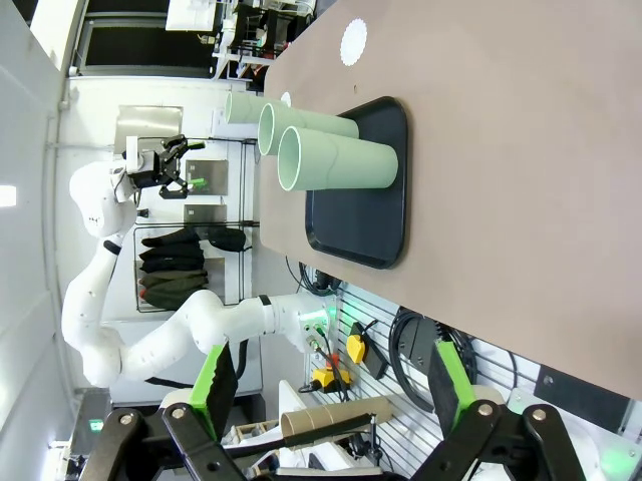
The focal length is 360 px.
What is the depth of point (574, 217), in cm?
27.5
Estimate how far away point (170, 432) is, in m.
0.090
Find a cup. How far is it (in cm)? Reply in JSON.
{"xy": [317, 160], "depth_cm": 44.8}
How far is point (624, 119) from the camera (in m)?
0.216
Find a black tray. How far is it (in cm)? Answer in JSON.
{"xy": [353, 224], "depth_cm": 63.7}
